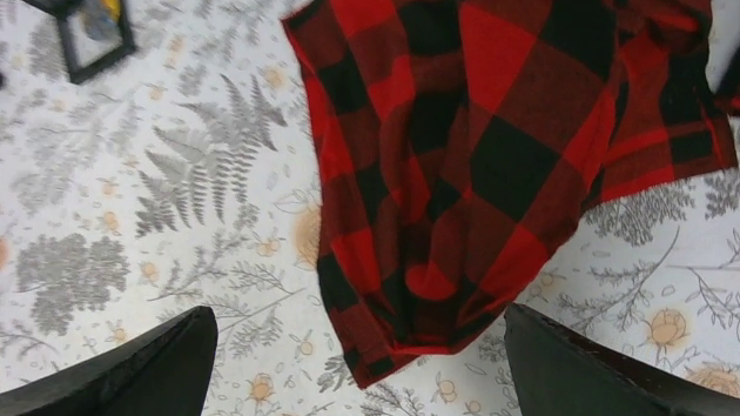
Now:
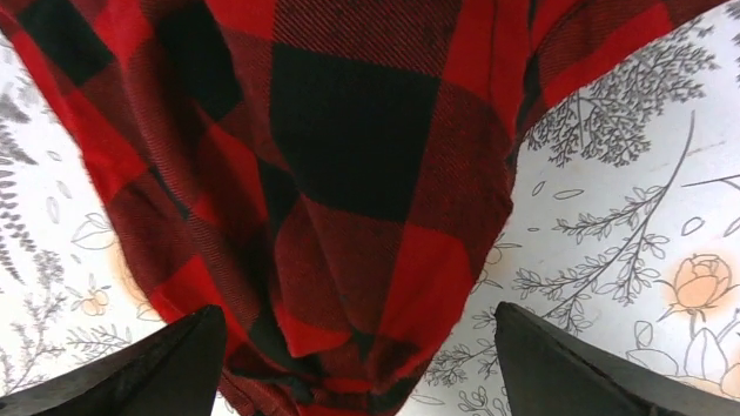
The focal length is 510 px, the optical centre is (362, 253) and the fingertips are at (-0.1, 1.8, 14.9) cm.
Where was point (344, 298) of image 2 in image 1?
[470, 258]
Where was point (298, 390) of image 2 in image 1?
[399, 330]
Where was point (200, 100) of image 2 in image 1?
[413, 142]
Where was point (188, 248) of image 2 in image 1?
[362, 222]
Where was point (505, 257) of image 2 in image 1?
[555, 283]
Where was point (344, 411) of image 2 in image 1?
[430, 347]
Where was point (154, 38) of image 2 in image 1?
[412, 102]
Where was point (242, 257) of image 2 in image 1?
[402, 232]
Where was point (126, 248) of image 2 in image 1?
[324, 211]
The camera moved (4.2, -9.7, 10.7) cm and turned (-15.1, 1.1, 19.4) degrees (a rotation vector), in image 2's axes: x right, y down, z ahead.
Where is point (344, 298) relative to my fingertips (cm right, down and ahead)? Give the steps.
Same point in image 1: (470, 258)
Lens distortion: small
Corrected for the turn = (470, 258) rotated by (15.1, -1.1, -19.4) degrees = (436, 87)
Parallax in y = 87 − 298 = -211 px
Pixels from centre = 87 − 253 = -166 px
Depth = (focal length × move down − pixels from centre × move ahead) / parallax = (510 × (-9.7) − (-166) × 10.7) / (-211) = (-4947 − (-1776.2)) / (-211) = -3170.8 / (-211) = 15.0 cm
Right of the camera = (x − centre x) × depth / focal length = (344 − 362) × 15.0 / 510 = -0.5 cm
Down from the camera = (y − centre y) × depth / focal length = (298 − 253) × 15.0 / 510 = 1.3 cm
Offset = (right, down, depth) − fingertips = (-0.5, 1.3, 15.0) − (-0.1, 1.8, 14.9) = (-0.4, -0.5, 0.1) cm
Between the fingers? yes
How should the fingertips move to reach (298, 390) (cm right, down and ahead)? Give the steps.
Same point in image 1: (399, 330)
Lens distortion: small
Corrected for the turn = (399, 330) rotated by (15.1, -1.1, -19.4) degrees = (390, 182)
Parallax in y = 182 − 390 = -208 px
Pixels from centre = 182 − 253 = -71 px
Depth = (focal length × move down − pixels from centre × move ahead) / parallax = (510 × (-9.7) − (-71) × 10.7) / (-208) = (-4947 − (-759.7)) / (-208) = -4187.3 / (-208) = 20.1 cm
Right of the camera = (x − centre x) × depth / focal length = (298 − 362) × 20.1 / 510 = -2.5 cm
Down from the camera = (y − centre y) × depth / focal length = (390 − 253) × 20.1 / 510 = 5.4 cm
Offset = (right, down, depth) − fingertips = (-2.5, 5.4, 20.1) − (-0.1, 1.8, 14.9) = (-2.4, 3.6, 5.2) cm
Between the fingers? no
